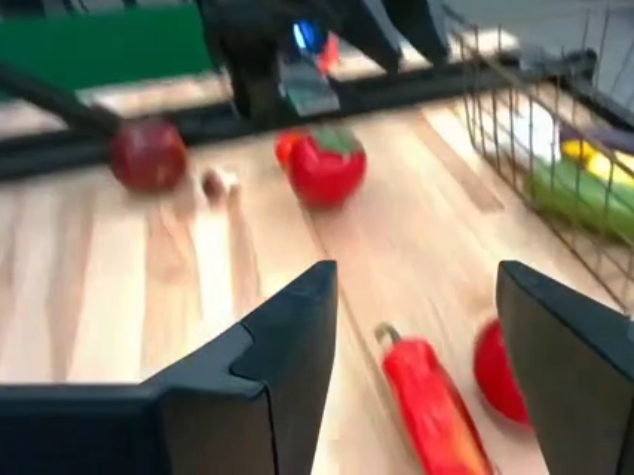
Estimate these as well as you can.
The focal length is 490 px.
Suppose the long red pepper @ (440, 425) slid a tiny bit left within the picture. Would its on-screen distance from the red apple @ (146, 147) grow?
[A] no
[B] yes
[A]
If the long red pepper @ (440, 425) and the red apple @ (146, 147) traded places in a tray, with the long red pepper @ (440, 425) moving to where the red apple @ (146, 147) is, which way in the image would the long red pepper @ (440, 425) move, right or left?
[A] left
[B] right
[A]
